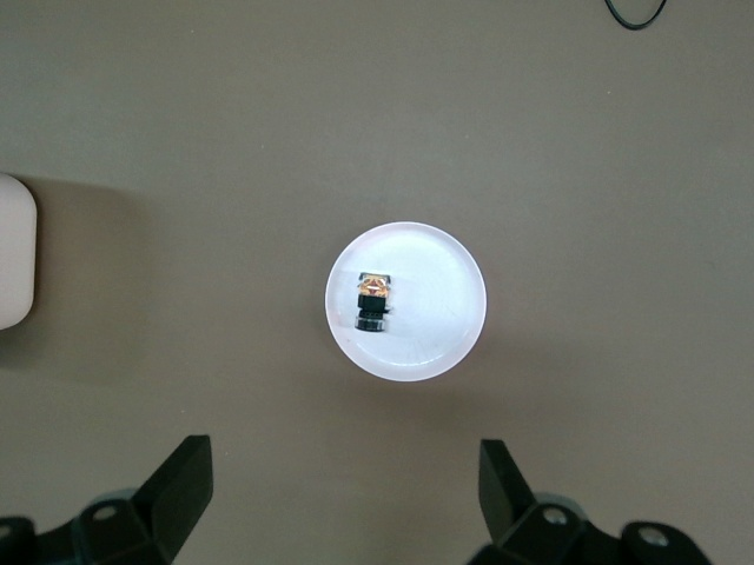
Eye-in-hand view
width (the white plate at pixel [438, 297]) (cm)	18.4
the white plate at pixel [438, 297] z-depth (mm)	529
